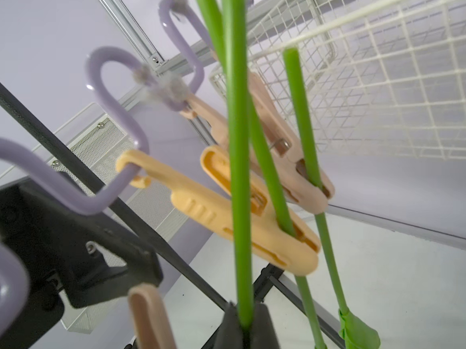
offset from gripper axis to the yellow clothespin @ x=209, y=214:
Left by 0.013 m / up by 0.033 m.
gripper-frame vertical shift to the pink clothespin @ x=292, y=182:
Up by 0.036 m.
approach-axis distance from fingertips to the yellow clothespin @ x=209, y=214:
0.013 m.
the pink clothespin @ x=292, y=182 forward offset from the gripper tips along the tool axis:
0.029 m.
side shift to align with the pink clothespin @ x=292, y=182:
Right by 0.018 m.
